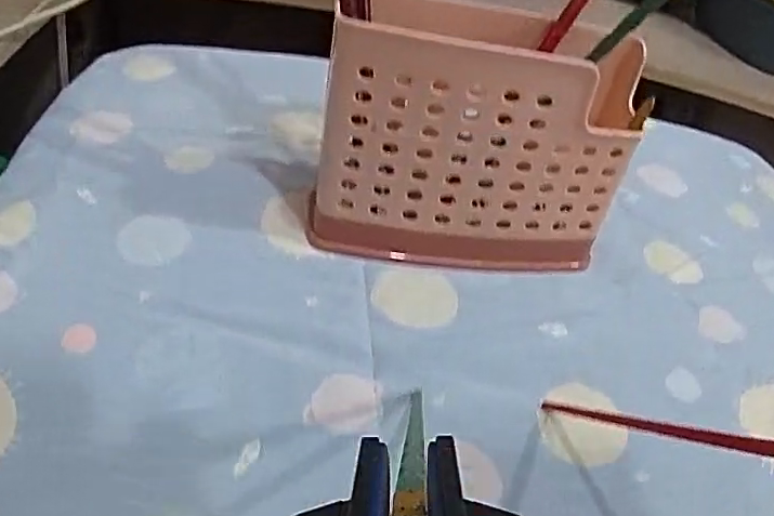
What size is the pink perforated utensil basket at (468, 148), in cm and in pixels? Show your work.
True size: about 16.1 cm
Edge pixels: (462, 267), (497, 8)
Apparent size = sqrt((497 - 462)^2 + (267 - 8)^2) = 261 px
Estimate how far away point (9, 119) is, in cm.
64.1
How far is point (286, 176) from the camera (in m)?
0.448
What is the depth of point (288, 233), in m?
0.409
